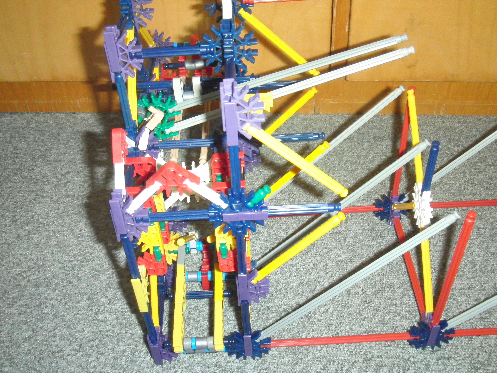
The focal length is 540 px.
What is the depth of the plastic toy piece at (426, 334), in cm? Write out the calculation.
Edge pixels: (408, 332), (454, 330)
True span ≈ 3.8 cm
Apparent span = √((454 − 408)² + (332 − 330)²) = 46 px
Depth = focal length × true span / apparent span = 540 × 3.8 / 46 = 44.6 cm
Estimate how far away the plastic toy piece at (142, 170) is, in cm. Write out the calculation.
Edge pixels: (124, 163), (155, 163)
True span ≈ 2.2 cm
Apparent span = 155 − 124 = 31 px
Depth = focal length × true span / apparent span = 540 × 2.2 / 31 = 38.3 cm
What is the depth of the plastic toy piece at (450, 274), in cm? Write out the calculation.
Edge pixels: (473, 210), (434, 325)
True span ≈ 8.8 cm
Apparent span = √((473 − 434)² + (325 − 210)²) = 121 px
Depth = focal length × true span / apparent span = 540 × 8.8 / 121 = 39.3 cm
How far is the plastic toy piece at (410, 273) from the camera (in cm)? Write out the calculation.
Edge pixels: (394, 218), (423, 316)
True span ≈ 9.5 cm
Apparent span = √((423 − 394)² + (316 − 218)²) = 102 px
Depth = focal length × true span / apparent span = 540 × 9.5 / 102 = 50.3 cm
